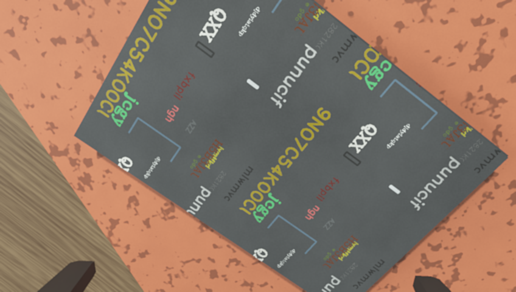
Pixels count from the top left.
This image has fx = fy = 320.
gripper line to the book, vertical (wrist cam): Up 26 mm
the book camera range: 170 mm
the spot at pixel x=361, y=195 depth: 177 mm
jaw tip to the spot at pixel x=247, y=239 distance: 80 mm
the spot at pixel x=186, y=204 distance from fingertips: 86 mm
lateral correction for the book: Right 15 mm
